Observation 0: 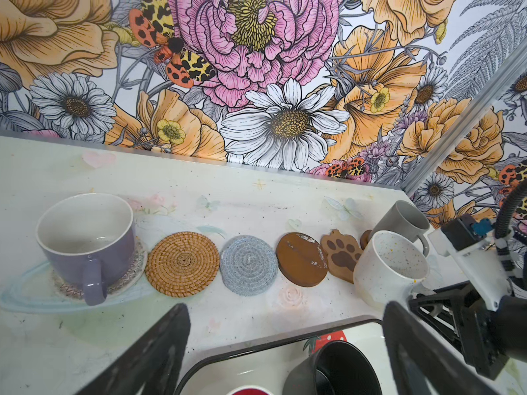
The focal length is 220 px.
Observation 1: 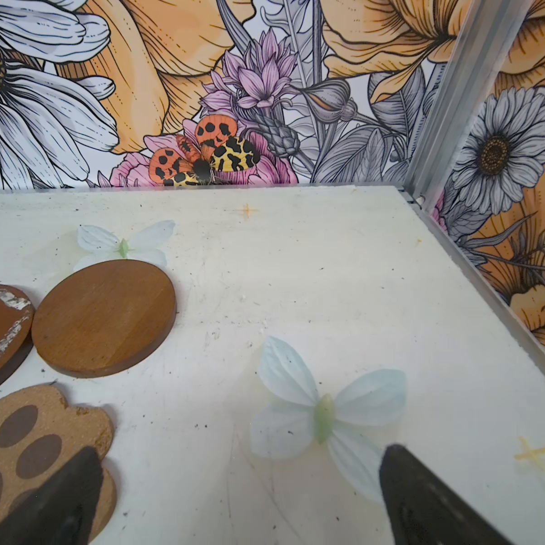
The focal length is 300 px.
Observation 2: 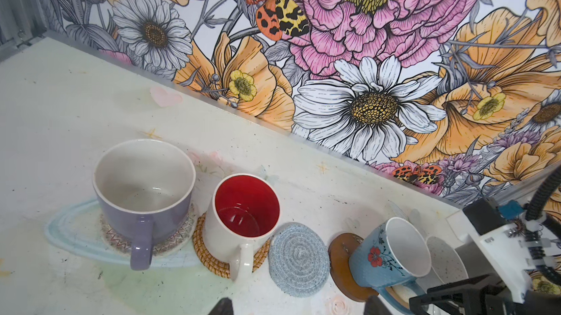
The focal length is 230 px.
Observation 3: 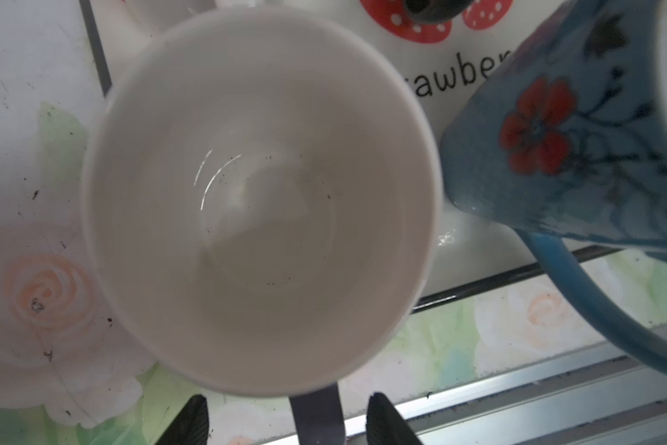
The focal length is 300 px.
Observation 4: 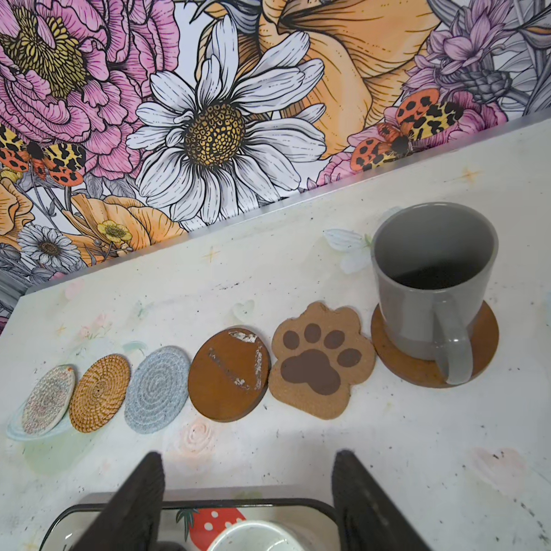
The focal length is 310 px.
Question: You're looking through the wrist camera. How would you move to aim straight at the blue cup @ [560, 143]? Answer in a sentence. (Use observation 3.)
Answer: Move 0.07 meters to the right and 0.07 meters up to align with the blue cup @ [560, 143].

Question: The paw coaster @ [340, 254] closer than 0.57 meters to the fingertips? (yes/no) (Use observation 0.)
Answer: Yes.

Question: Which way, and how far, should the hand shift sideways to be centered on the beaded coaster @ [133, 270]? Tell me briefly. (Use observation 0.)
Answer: Just about 0.22 meters to the left.

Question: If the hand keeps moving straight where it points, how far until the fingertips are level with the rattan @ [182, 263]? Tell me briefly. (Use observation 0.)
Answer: 0.21 meters from the fingertips.

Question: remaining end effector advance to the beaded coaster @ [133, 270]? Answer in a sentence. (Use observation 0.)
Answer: It's 0.18 meters.

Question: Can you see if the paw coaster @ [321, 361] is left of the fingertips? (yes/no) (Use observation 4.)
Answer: No.

